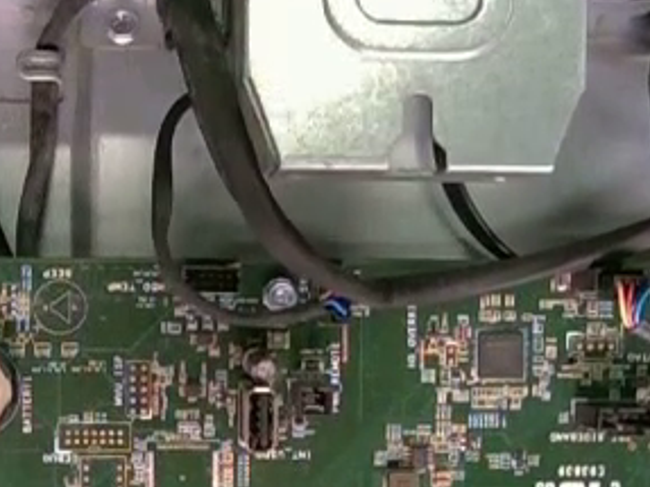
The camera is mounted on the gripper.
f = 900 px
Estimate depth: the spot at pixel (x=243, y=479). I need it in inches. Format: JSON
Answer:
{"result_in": 8.0}
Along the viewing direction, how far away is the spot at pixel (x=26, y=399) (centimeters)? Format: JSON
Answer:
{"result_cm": 19.5}
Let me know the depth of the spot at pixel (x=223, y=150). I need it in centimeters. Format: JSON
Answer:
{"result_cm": 13.5}
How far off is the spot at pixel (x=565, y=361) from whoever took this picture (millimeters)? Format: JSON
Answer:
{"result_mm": 220}
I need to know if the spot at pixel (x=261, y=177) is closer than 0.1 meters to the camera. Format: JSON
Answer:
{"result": false}
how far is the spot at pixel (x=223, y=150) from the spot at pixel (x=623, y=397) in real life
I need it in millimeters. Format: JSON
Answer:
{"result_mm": 131}
